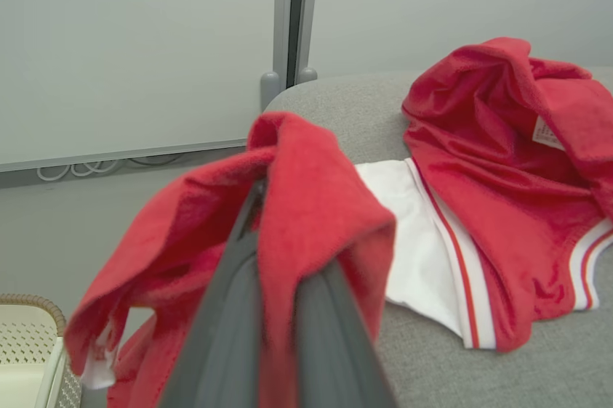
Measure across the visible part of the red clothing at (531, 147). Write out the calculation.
Physical size ≈ 16.2 cm
Endpoints: (464, 47), (600, 249)
Size in the image = √((600 − 464)² + (249 − 47)²) = 244 px
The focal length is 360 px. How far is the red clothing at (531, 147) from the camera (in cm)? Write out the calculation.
Depth = focal length × physical size ÷ size in the image = 360 × 16.2 ÷ 244 = 23.9 cm
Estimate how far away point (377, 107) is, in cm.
38.3
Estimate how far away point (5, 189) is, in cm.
76.0
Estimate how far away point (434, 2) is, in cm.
69.6
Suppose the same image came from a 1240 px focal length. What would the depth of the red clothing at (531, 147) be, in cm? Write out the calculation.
Depth = focal length × physical size ÷ size in the image = 1240 × 16.2 ÷ 244 = 82.3 cm
